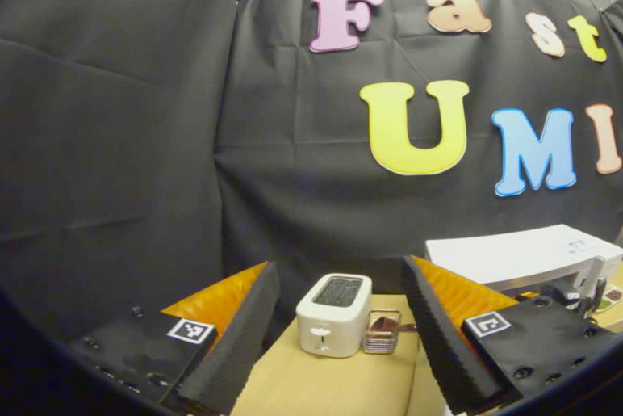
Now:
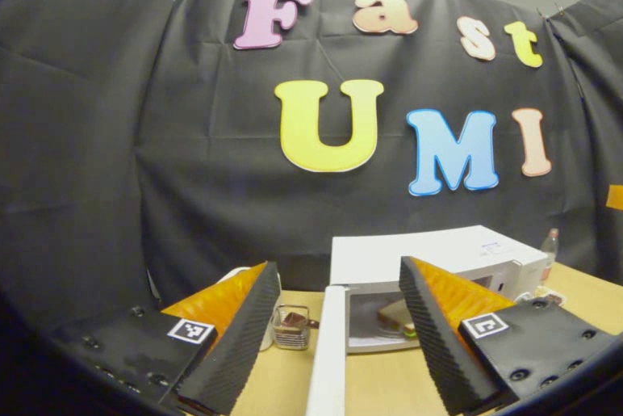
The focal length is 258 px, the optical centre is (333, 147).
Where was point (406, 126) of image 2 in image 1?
[491, 126]
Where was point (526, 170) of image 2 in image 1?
[600, 167]
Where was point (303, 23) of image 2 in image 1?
[378, 24]
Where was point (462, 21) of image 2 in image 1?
[530, 17]
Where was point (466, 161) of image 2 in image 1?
[547, 160]
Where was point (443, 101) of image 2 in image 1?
[523, 99]
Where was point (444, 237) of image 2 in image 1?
[530, 237]
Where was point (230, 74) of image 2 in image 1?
[310, 78]
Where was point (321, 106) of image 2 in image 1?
[409, 108]
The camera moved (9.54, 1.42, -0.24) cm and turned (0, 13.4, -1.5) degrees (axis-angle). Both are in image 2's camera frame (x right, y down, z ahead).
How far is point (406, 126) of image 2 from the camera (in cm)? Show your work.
In image 1: (491, 126)
Lens distortion: too large to triangulate
Estimated depth ≈ 82.8 cm
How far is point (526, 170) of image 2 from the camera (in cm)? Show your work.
In image 1: (600, 167)
Lens distortion: too large to triangulate
Estimated depth ≈ 79.2 cm
